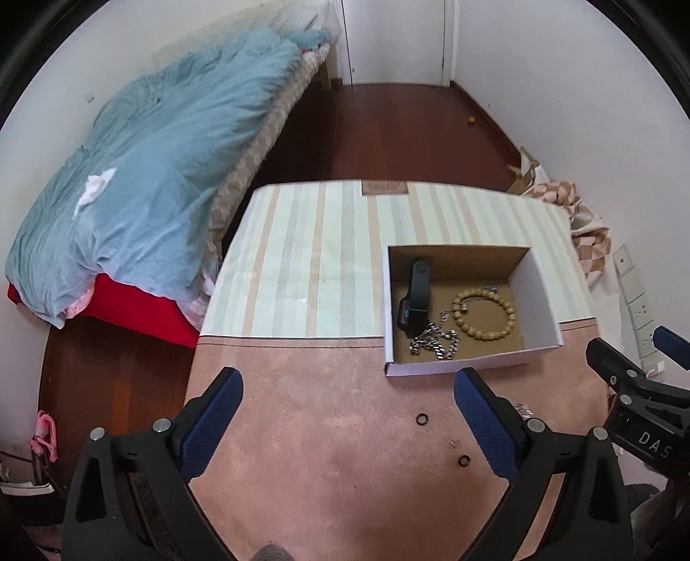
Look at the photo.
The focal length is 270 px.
the surface at (x=287, y=110) farther than the surface at (x=305, y=215) by	300 millimeters
the surface at (x=275, y=387) or the surface at (x=349, y=152) in front	the surface at (x=275, y=387)
range to the surface at (x=472, y=124)	1309 millimeters
nearer to lens (the surface at (x=477, y=349) / the surface at (x=487, y=164))	the surface at (x=477, y=349)
